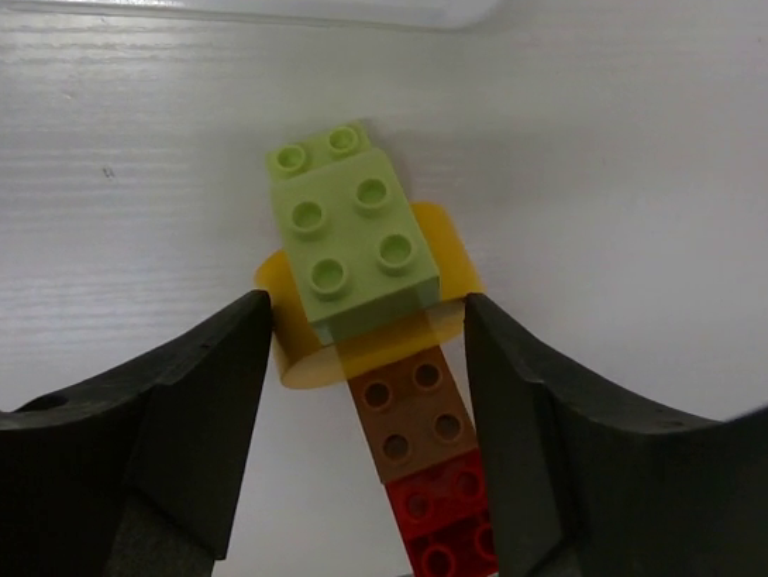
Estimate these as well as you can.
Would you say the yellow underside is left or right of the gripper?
I'd say left.
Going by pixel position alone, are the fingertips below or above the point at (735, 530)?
The fingertips appear above the point at (735, 530) in the photo.
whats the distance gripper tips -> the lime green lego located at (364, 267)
Around 26 mm to the lime green lego located at (364, 267).
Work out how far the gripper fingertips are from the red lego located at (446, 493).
It measures 54 mm.
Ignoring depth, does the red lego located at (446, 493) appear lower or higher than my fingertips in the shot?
In the shot, the red lego located at (446, 493) appears lower than the fingertips.
